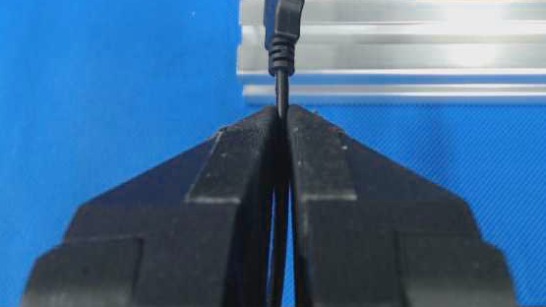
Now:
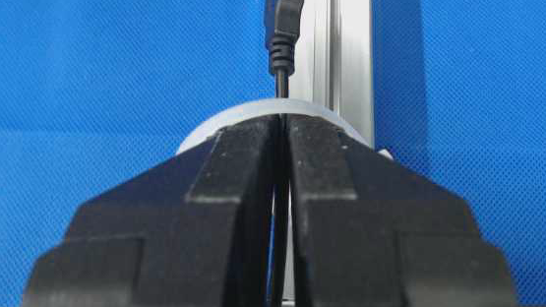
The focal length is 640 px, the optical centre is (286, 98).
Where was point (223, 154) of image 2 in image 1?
on the gripper
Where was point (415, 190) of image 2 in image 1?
on the gripper
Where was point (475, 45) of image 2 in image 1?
out of view
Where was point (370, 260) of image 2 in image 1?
on the gripper
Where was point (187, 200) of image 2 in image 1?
on the gripper
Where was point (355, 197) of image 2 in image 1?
on the gripper
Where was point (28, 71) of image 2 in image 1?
out of view
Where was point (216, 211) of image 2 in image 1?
on the gripper
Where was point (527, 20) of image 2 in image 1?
out of view
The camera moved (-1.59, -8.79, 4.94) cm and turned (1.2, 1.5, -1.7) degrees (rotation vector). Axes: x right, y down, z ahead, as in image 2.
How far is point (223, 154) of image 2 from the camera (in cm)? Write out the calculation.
Match in image 1: it moves with the camera, so can't triangulate
Depth ≈ 10.9 cm
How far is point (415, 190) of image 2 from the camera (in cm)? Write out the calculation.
Match in image 1: it moves with the camera, so can't triangulate
Depth ≈ 8.8 cm
